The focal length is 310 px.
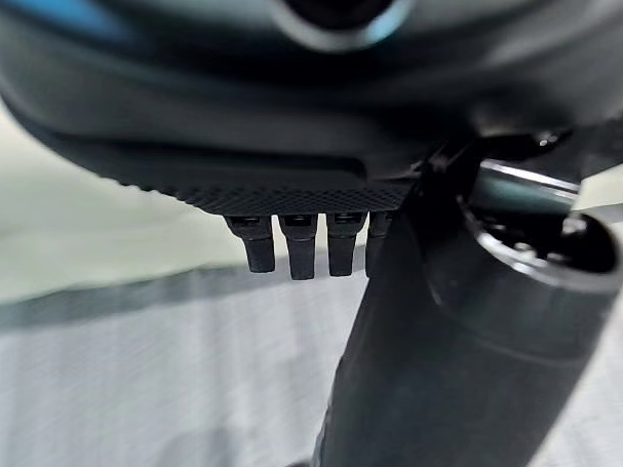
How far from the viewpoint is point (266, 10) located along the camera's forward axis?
0.138 feet

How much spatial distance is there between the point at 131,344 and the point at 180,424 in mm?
164

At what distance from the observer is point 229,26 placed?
0.141 ft

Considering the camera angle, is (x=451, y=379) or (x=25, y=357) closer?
(x=451, y=379)

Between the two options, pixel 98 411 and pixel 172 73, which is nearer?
pixel 172 73

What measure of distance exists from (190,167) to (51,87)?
0.078 ft

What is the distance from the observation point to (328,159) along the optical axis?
64 millimetres

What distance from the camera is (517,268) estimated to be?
0.165ft

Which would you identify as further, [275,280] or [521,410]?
[275,280]

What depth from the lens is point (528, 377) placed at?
0.182ft

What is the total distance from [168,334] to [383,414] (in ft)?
1.948

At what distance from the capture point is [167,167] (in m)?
0.066

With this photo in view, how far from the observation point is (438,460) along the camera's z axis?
71 millimetres

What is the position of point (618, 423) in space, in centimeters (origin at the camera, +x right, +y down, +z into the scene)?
(66.8, 41.3, 62.5)

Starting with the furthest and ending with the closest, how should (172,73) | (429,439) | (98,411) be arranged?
(98,411), (429,439), (172,73)

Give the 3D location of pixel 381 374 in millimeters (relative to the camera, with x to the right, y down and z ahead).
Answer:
(17, 33, 72)

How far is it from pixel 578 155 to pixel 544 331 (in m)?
0.032

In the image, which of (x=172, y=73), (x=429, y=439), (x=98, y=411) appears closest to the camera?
(x=172, y=73)

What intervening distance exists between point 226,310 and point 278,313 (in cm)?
10.1

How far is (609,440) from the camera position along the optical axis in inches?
24.00

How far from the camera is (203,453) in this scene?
1.692ft

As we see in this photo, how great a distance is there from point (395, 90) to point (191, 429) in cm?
63.7

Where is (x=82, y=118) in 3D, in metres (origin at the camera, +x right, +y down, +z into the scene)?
(-0.039, -0.020, 0.055)
